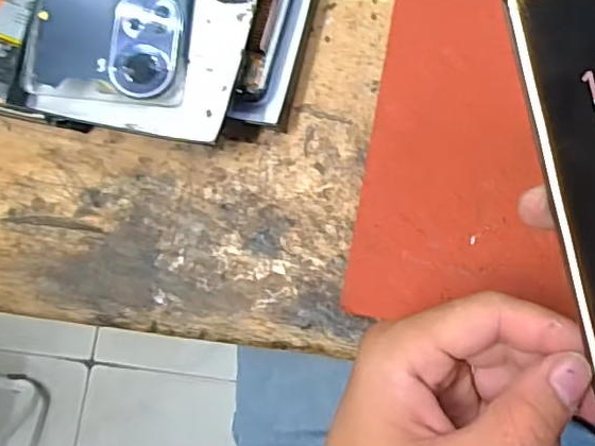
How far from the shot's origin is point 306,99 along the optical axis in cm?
31.3

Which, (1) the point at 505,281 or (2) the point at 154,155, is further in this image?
(2) the point at 154,155

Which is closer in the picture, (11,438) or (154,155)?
(154,155)

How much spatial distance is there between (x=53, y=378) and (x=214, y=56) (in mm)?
913

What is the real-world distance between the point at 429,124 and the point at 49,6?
193 mm

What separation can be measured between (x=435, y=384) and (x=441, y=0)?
0.625ft

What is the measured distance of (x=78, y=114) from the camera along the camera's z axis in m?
0.308

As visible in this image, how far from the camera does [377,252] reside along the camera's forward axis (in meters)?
0.292

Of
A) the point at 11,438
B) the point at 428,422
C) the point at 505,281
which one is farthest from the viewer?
the point at 11,438

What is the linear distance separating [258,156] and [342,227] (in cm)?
5.8

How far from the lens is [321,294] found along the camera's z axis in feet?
0.996

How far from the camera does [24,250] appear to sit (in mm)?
343

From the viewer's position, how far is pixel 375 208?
29.5 centimetres

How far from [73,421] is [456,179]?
0.968 metres

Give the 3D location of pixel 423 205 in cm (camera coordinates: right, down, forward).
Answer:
(6.4, -0.9, 28.9)

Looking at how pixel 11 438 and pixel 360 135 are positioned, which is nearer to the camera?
pixel 360 135

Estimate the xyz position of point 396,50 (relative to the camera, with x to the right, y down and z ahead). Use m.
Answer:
(0.053, -0.091, 0.298)

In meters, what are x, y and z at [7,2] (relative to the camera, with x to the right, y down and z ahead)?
(-0.148, -0.118, 0.327)

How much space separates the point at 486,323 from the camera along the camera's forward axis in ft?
0.717

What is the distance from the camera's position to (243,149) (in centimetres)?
31.9

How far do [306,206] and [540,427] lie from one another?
0.506 ft

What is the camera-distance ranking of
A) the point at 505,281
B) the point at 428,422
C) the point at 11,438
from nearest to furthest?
the point at 428,422 → the point at 505,281 → the point at 11,438

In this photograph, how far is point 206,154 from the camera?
32.3 centimetres
